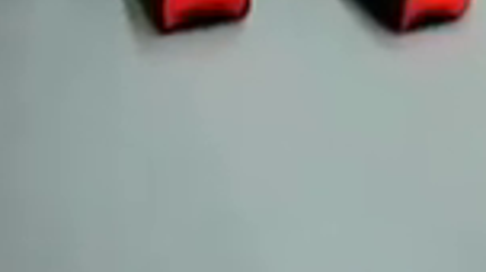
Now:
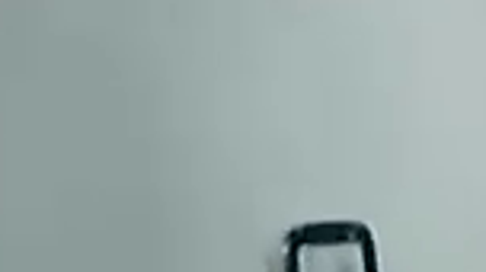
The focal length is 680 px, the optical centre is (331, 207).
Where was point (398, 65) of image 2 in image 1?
[277, 203]
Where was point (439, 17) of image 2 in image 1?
[301, 159]
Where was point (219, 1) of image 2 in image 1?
[128, 167]
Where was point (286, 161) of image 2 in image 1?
out of view
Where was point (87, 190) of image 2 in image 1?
out of view
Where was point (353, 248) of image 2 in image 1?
out of view
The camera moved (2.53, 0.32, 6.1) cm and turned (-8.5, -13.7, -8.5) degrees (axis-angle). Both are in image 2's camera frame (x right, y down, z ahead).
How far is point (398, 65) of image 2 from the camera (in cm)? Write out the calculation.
In image 1: (277, 203)
Lens distortion: small
Corrected for the turn = (277, 203) rotated by (8.5, 13.7, 8.5) degrees = (450, 105)
Disparity in x = 450 - 398 = 52 px
Pixels from centre = 450 - 331 = 119 px
Depth = (focal length · move right - pixels from centre · move ahead) / disparity = (680 · 2.53 - 119 · 6.1) / 52 = (1720.4 - 725.9) / 52 = 994.5 / 52 = 19.1 cm
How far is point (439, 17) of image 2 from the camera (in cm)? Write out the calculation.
In image 1: (301, 159)
Lens distortion: too large to triangulate
Depth ≈ 21.1 cm
